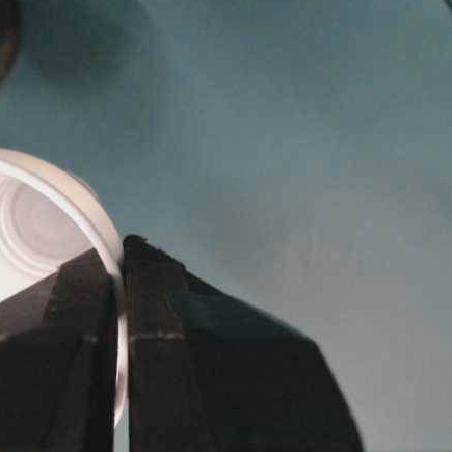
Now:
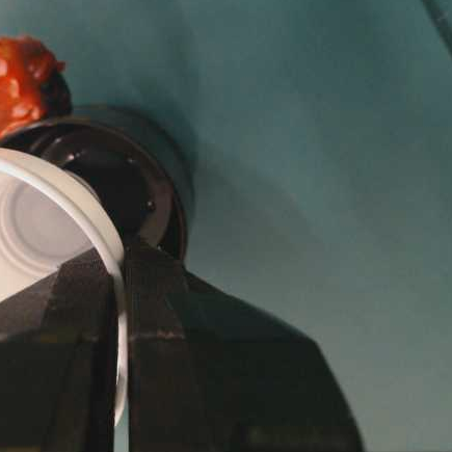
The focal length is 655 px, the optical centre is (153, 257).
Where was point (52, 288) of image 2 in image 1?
on the gripper
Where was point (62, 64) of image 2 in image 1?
out of view
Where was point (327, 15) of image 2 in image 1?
out of view
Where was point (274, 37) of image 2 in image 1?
out of view
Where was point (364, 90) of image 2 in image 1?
out of view
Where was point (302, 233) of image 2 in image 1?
[152, 24]
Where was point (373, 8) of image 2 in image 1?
out of view
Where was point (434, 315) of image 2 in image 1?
[316, 90]
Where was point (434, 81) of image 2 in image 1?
out of view
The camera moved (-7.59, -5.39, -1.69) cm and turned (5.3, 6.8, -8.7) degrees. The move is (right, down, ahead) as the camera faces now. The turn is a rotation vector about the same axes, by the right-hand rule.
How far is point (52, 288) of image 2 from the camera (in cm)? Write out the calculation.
In image 1: it moves with the camera, so can't triangulate
Estimated depth ≈ 9.0 cm
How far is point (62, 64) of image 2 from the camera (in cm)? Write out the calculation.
In image 1: out of view, so can't triangulate
Estimated depth ≈ 22.4 cm
